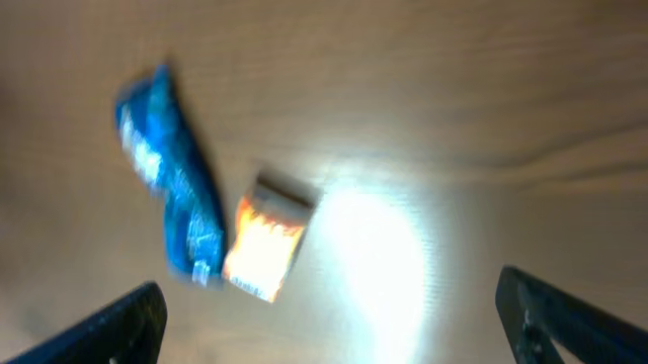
Operator: what depth is the orange snack packet at
[A] 15.7 cm
[B] 25.4 cm
[C] 9.8 cm
Robot: B
Operator: The orange snack packet length?
[A] 5.4 cm
[B] 3.3 cm
[C] 8.8 cm
[D] 2.0 cm
Robot: C
Operator: gripper aperture needed for the orange snack packet?
[A] 1.5 cm
[B] 8.8 cm
[C] 4.9 cm
[D] 2.7 cm
Robot: C
